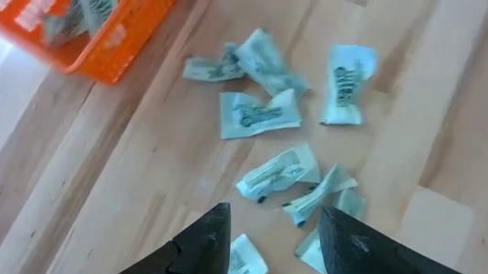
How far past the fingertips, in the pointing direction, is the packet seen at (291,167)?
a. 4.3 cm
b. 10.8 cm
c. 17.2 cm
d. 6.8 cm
b.
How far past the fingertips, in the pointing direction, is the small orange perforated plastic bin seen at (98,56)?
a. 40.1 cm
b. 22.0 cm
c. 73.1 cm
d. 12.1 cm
d.
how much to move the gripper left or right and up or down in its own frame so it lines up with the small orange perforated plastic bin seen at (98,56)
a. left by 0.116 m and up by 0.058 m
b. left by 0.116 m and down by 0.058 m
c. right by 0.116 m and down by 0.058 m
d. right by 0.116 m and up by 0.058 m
a.
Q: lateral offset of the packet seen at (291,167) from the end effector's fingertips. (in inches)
Right by 0.7 in.
